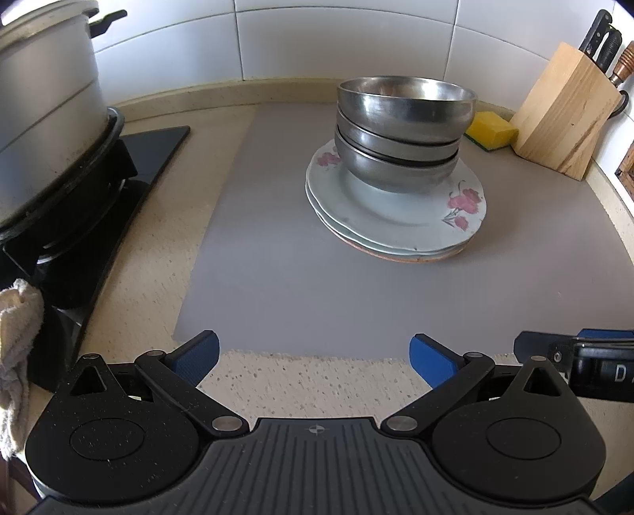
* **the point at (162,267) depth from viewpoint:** 25 centimetres
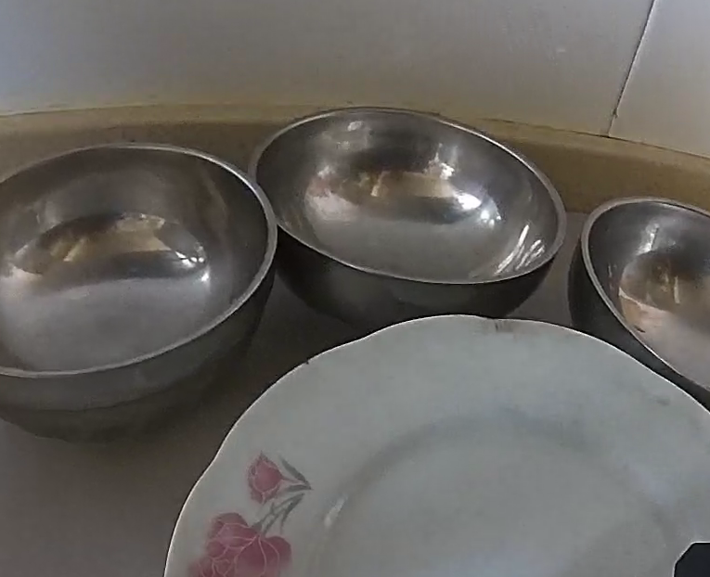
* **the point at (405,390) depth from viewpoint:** 17 centimetres
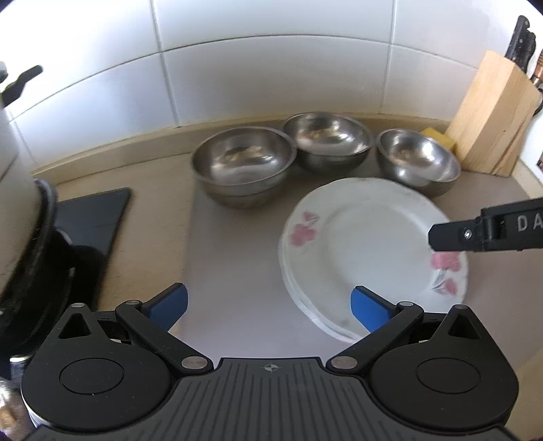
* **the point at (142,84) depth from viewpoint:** 28 centimetres
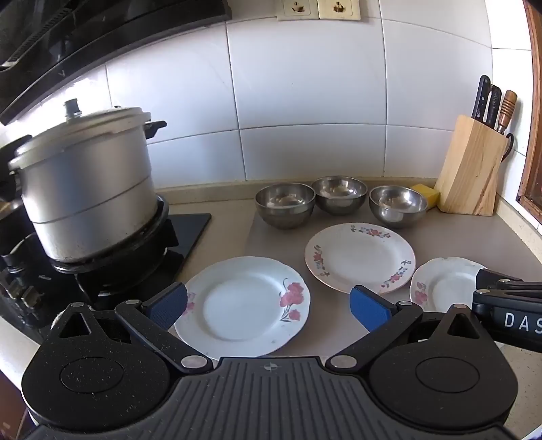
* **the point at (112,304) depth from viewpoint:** 33 centimetres
